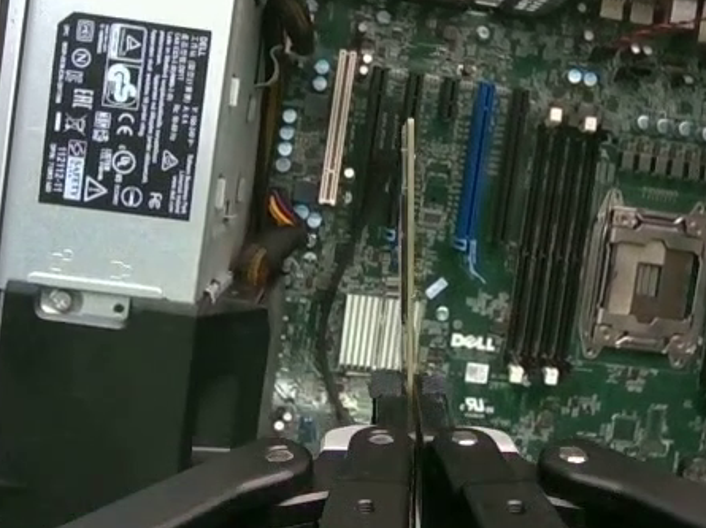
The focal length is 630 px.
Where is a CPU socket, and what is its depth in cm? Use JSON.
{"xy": [646, 286], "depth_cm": 37.4}
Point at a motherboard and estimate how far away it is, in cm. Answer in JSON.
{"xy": [583, 132], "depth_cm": 36.2}
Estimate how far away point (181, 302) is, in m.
0.21
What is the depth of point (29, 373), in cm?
20.8
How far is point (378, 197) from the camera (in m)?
0.36
